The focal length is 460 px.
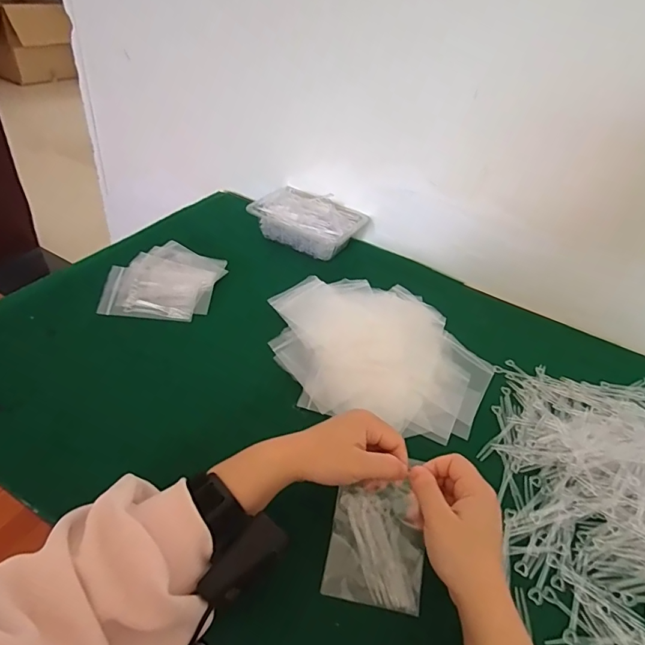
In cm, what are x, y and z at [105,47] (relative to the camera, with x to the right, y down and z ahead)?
(-39.7, -50.3, 84.0)

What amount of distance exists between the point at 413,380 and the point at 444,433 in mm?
71

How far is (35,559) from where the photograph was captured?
31.3 centimetres

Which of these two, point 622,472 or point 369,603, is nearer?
point 369,603

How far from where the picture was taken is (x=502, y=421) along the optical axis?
54.2cm

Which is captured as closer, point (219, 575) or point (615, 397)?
point (219, 575)

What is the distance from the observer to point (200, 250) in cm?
72.7

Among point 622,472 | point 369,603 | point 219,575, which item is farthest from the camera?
point 622,472

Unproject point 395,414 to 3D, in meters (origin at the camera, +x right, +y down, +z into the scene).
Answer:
(0.083, 0.104, 0.520)

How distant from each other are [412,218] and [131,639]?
660 mm

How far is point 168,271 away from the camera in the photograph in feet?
2.16

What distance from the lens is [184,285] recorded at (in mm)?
644

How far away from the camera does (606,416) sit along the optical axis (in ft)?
1.76

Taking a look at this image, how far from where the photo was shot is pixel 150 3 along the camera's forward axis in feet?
2.56

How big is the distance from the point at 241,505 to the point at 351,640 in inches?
5.40

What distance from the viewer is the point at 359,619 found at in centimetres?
37.2

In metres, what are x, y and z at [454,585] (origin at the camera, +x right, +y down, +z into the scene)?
(0.097, 0.193, 0.337)

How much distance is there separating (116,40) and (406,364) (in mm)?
775

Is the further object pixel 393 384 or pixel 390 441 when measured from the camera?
pixel 393 384

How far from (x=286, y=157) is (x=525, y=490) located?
0.71 m

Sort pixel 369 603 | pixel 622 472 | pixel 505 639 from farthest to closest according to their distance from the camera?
pixel 622 472
pixel 369 603
pixel 505 639

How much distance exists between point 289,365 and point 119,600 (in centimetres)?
30.0

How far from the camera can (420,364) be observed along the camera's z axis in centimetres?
57.0
